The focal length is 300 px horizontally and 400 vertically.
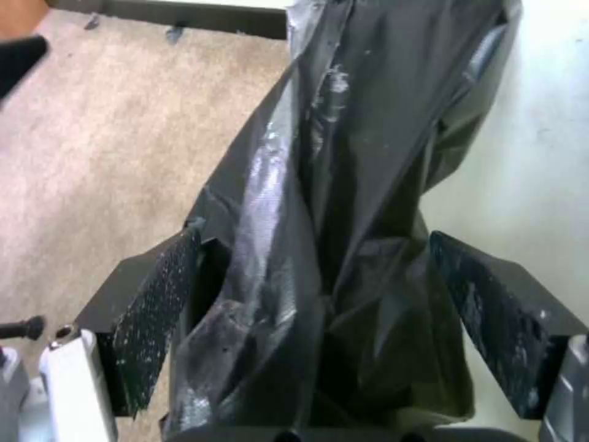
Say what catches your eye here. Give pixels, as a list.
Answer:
- trash bag [343,202]

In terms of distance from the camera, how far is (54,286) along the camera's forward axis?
0.62 m

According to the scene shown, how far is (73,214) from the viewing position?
0.69 metres

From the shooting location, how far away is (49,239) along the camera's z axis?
68.7 centimetres

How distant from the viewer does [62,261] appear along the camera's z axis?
647 mm
